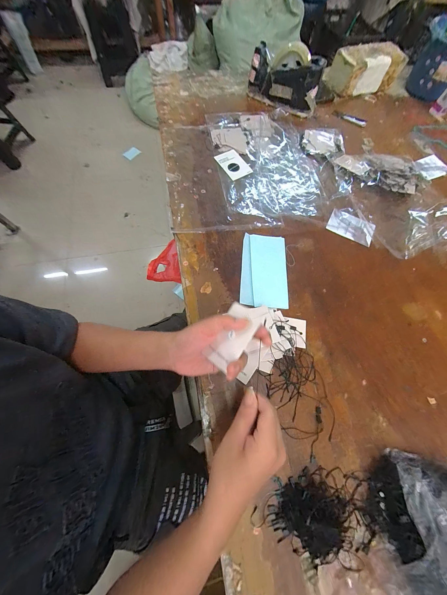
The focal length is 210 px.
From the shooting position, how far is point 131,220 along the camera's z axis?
1354 mm

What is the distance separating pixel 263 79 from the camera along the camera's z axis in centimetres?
58.7

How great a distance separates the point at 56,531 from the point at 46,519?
0.058 feet

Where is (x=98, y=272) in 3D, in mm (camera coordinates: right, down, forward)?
(-747, -148, 1253)

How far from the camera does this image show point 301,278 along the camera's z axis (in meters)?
0.423

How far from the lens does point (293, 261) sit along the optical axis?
43.8 centimetres

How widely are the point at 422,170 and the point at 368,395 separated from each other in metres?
0.612

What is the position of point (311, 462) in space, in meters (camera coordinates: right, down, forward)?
(0.128, 0.240, 0.304)

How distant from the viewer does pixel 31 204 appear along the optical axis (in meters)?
1.467

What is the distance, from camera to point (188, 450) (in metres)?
0.504

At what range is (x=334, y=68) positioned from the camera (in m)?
0.633

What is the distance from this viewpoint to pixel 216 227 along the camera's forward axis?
456mm

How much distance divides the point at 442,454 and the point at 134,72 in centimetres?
226.8

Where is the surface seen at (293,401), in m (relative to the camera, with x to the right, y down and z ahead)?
(0.112, 0.167, 0.335)

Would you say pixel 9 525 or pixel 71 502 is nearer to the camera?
pixel 9 525

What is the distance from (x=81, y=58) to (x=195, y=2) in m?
0.930

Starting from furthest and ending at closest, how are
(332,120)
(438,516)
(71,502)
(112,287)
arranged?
(112,287) → (332,120) → (438,516) → (71,502)

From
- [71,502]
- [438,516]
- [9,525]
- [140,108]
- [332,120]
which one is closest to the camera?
[9,525]

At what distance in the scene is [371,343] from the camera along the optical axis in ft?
1.246

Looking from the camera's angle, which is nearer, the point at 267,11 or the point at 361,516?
the point at 361,516

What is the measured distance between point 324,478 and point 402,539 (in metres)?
0.098

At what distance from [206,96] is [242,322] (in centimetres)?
73.2

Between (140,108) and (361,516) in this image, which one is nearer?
(361,516)
